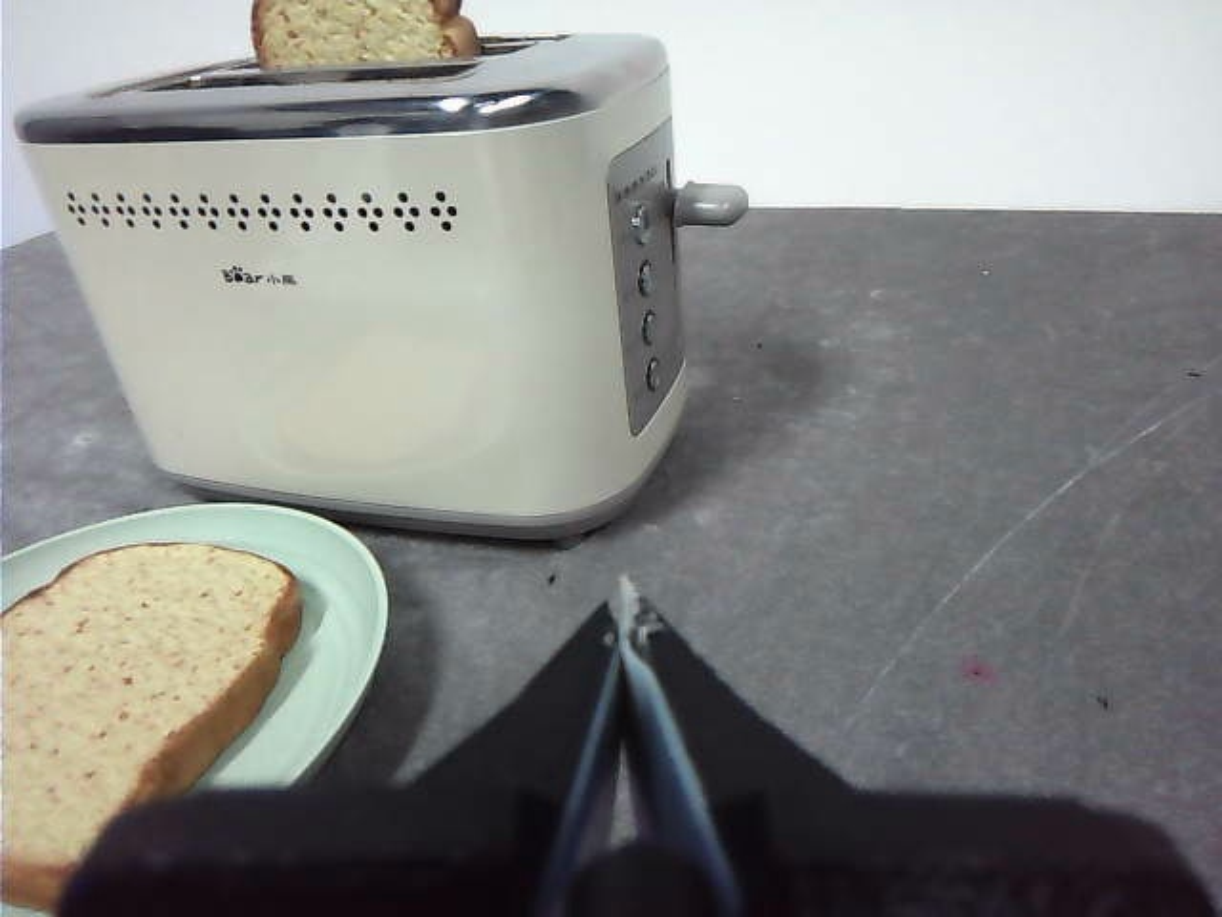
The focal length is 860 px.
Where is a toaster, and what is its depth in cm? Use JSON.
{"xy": [382, 323], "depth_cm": 30.8}
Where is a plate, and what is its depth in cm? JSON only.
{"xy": [342, 612], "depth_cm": 32.3}
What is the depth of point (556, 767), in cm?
8.3
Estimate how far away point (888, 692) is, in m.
0.281
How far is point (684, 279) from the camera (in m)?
0.626
